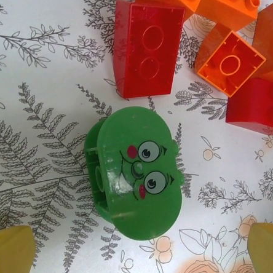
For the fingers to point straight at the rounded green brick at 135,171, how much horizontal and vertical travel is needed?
3 millimeters left; 13 millimeters up
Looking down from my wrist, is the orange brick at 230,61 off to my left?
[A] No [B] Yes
A
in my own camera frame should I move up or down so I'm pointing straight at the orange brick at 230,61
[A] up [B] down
A
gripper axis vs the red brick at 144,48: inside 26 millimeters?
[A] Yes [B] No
B
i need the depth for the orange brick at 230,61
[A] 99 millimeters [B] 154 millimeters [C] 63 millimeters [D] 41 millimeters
B
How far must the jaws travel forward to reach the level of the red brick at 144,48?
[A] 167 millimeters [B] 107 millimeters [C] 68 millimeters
C
